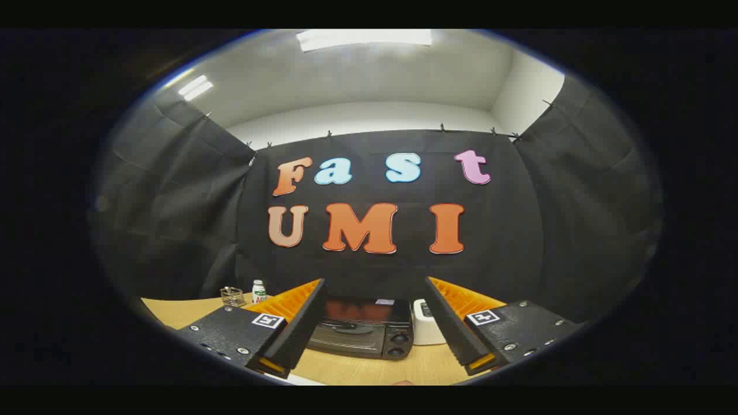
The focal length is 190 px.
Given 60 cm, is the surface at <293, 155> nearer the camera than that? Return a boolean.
False
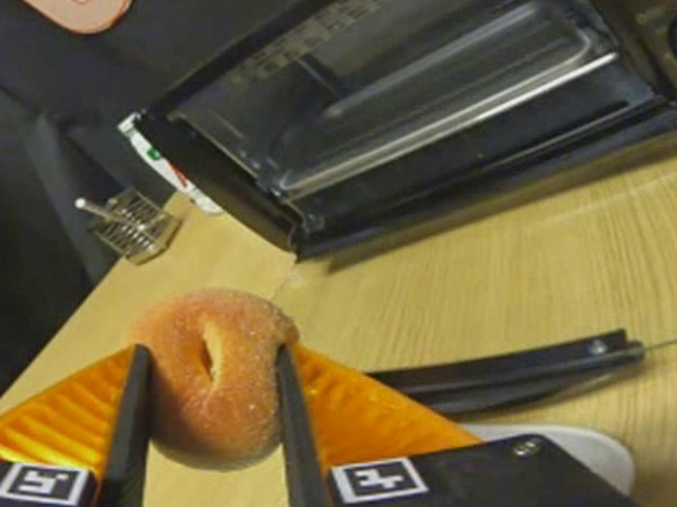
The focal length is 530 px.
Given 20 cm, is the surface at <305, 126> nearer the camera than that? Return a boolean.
False
